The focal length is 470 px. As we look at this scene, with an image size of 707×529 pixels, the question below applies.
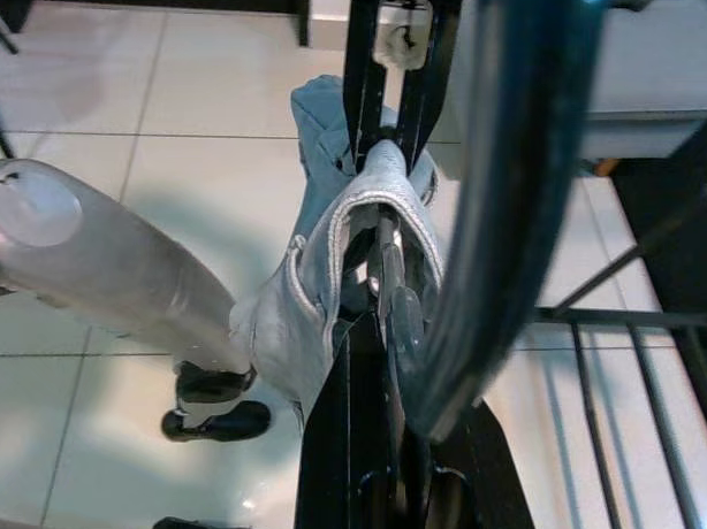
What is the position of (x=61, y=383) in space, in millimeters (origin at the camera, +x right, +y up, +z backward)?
(-516, -211, -806)

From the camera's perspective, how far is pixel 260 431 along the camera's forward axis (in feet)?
2.528

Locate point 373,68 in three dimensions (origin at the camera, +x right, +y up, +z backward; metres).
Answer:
(0.007, 0.066, -0.155)

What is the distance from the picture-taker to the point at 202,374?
51.5 centimetres

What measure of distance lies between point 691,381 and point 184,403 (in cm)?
91.9

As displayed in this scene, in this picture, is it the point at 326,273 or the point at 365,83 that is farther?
the point at 365,83

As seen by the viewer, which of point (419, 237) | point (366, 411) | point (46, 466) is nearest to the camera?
point (366, 411)

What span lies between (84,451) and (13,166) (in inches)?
25.27

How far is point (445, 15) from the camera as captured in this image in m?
0.159

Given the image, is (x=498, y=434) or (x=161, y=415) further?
(x=161, y=415)

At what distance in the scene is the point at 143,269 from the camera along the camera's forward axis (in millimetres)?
362

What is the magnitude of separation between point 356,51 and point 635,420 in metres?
0.917

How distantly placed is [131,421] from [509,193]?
2.880 ft

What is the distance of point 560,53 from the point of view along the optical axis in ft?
0.167

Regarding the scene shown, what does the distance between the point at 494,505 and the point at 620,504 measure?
2.921 ft

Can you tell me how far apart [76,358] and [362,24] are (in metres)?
0.875

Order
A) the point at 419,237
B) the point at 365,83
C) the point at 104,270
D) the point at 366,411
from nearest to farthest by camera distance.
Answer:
1. the point at 366,411
2. the point at 419,237
3. the point at 365,83
4. the point at 104,270

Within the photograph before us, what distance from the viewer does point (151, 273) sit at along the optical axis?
0.369 m

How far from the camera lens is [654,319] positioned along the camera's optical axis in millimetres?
834

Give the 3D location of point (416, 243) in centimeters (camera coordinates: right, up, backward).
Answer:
(1.4, 0.5, -10.1)

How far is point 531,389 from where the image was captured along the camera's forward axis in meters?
0.874

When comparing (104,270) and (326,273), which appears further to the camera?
(104,270)

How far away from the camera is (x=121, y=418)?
0.788 metres
